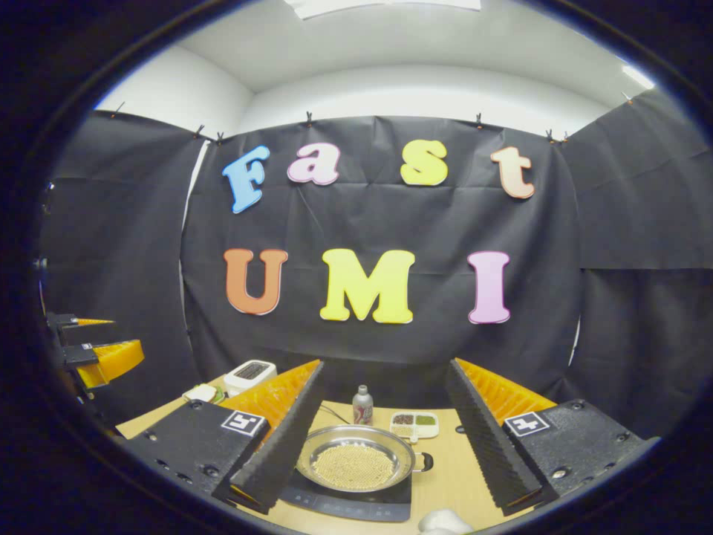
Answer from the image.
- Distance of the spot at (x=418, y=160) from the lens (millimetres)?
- About 893 millimetres.
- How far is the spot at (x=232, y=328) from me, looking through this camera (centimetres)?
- About 97.4 centimetres.
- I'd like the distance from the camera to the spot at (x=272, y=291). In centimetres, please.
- About 93.8 centimetres.
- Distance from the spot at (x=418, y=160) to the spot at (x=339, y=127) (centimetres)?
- About 46.3 centimetres.
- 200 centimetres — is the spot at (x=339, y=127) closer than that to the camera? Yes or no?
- Yes.
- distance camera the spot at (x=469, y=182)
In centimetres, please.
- About 81.7 centimetres.
